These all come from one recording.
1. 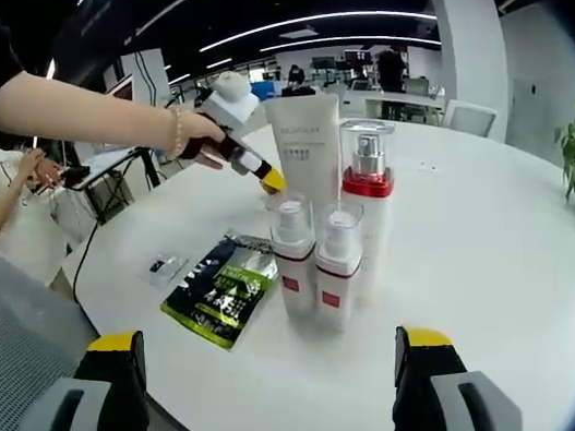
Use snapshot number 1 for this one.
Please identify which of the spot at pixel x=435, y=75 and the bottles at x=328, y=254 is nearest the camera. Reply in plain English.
Between the spot at pixel x=435, y=75 and the bottles at x=328, y=254, the lens is nearest to the bottles at x=328, y=254.

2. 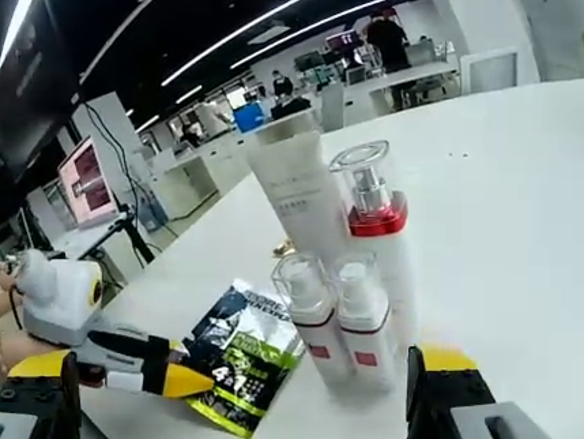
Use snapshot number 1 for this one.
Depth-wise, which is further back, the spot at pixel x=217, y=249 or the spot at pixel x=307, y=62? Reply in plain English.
Comparing the spot at pixel x=307, y=62 and the spot at pixel x=217, y=249, the more distant object is the spot at pixel x=307, y=62.

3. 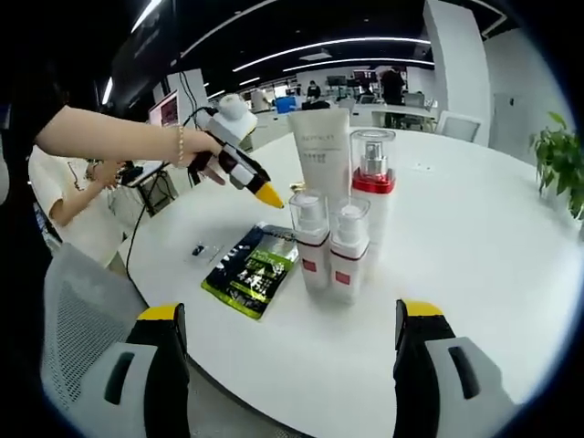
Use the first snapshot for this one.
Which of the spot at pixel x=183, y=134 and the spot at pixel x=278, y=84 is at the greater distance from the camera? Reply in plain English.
When the spot at pixel x=183, y=134 and the spot at pixel x=278, y=84 are compared by camera distance, the farther is the spot at pixel x=278, y=84.

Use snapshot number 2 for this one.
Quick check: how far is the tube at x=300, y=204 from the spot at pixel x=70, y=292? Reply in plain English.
Measured in 3D, the distance from the tube at x=300, y=204 to the spot at pixel x=70, y=292 is 19.8 centimetres.

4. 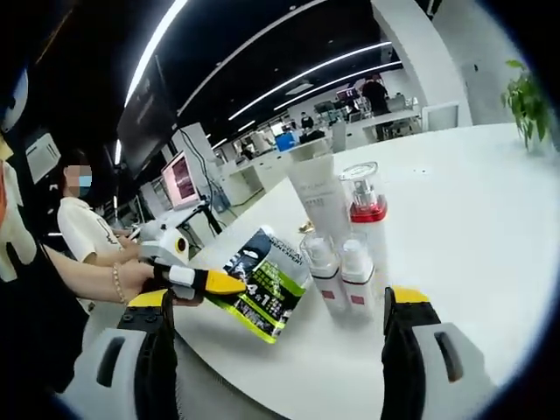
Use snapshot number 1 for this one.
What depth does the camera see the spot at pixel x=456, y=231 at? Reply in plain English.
From the lens, the spot at pixel x=456, y=231 is about 27.7 centimetres away.

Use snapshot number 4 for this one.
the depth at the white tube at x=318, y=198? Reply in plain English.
Looking through the camera, the white tube at x=318, y=198 is about 20.1 centimetres away.

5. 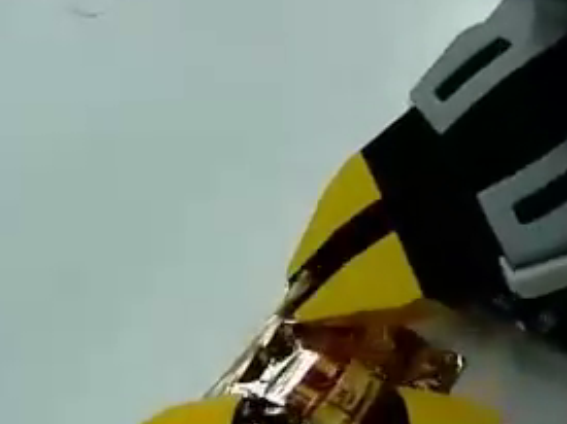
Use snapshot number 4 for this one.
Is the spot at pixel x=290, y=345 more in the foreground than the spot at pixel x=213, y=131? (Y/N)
Y

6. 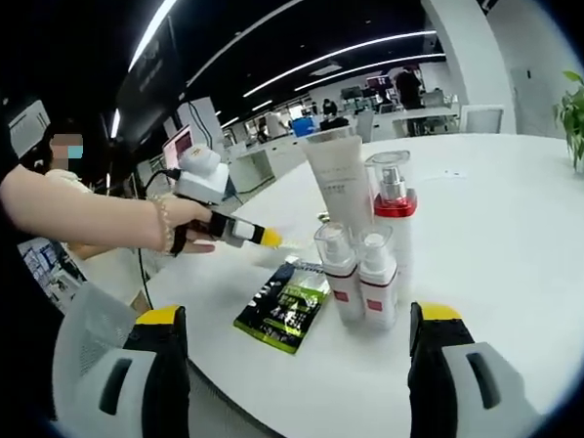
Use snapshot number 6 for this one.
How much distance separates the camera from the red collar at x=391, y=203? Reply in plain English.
Seen from the camera, the red collar at x=391, y=203 lies at a depth of 16.2 centimetres.

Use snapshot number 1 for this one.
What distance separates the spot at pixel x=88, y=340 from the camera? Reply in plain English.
The distance from the camera to the spot at pixel x=88, y=340 comes out to 18.7 centimetres.

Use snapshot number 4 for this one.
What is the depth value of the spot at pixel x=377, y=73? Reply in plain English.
Relative to the camera, the spot at pixel x=377, y=73 sits at a depth of 358.3 centimetres.

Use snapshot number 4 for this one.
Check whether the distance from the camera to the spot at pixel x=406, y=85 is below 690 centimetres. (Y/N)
Y

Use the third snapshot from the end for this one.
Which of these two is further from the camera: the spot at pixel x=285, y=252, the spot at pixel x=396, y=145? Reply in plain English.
Measured from the camera, the farther of the spot at pixel x=285, y=252 and the spot at pixel x=396, y=145 is the spot at pixel x=396, y=145.

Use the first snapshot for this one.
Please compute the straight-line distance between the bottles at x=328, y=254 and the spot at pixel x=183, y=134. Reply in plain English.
The distance separating the bottles at x=328, y=254 and the spot at pixel x=183, y=134 is roughly 24.4 centimetres.

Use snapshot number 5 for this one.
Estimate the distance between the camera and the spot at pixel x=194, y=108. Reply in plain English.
The distance from the camera to the spot at pixel x=194, y=108 is 22.6 centimetres.

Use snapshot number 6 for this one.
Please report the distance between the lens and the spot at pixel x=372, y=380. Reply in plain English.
The depth of the spot at pixel x=372, y=380 is 13.9 centimetres.

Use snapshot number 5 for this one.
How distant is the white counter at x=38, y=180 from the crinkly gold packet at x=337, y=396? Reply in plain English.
In the real scene, the crinkly gold packet at x=337, y=396 and the white counter at x=38, y=180 are separated by 17.2 centimetres, point to point.

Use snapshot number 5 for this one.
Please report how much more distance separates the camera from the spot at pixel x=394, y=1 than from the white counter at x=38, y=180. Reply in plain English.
Subtracting the depth of the white counter at x=38, y=180 from that of the spot at pixel x=394, y=1 gives 12.6 centimetres.

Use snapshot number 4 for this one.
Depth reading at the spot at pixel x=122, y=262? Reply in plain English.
The spot at pixel x=122, y=262 sits 20.3 centimetres from the camera.

